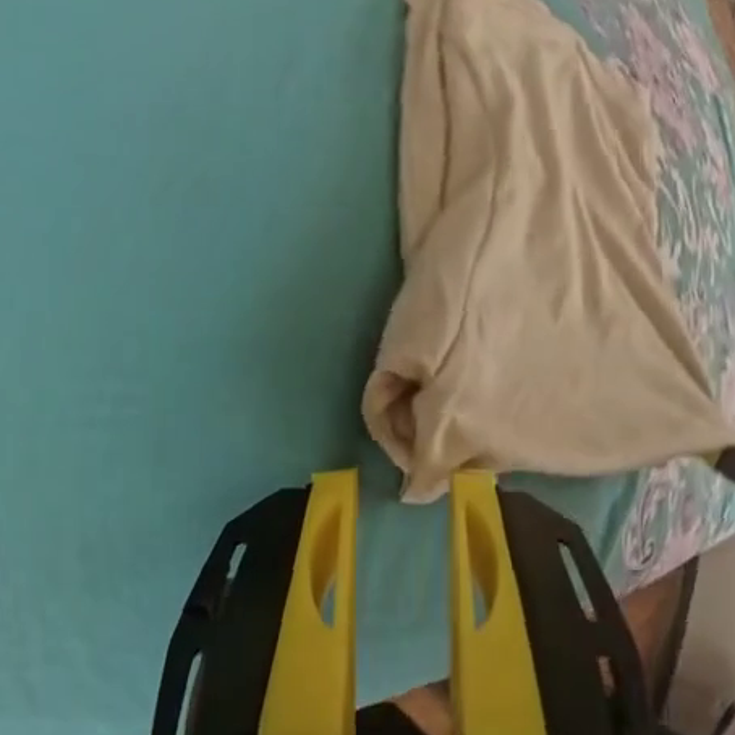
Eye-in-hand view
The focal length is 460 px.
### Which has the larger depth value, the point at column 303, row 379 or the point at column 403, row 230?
point at column 403, row 230

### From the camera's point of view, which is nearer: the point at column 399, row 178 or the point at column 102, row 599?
point at column 102, row 599

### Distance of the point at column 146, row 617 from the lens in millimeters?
117

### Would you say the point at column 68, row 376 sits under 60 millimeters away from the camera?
no

